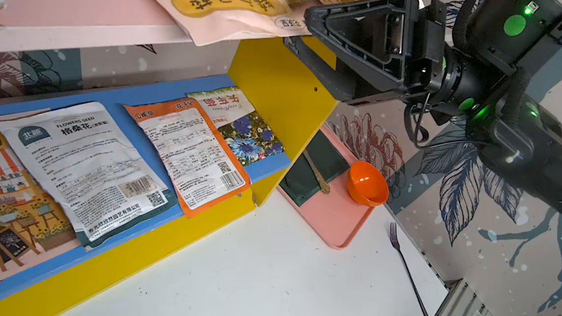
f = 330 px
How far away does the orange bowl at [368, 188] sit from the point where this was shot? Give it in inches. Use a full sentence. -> The range from the camera to the orange bowl at [368, 188] is 31.7in.
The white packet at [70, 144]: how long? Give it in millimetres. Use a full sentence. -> Tip to tip, the white packet at [70, 144] measures about 167mm.
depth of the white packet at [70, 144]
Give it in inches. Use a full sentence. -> The camera is separated from the white packet at [70, 144] by 14.9in.
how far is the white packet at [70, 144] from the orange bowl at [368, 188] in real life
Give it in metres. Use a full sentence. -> The straight-line distance between the orange bowl at [368, 188] and the white packet at [70, 144] is 0.602m.
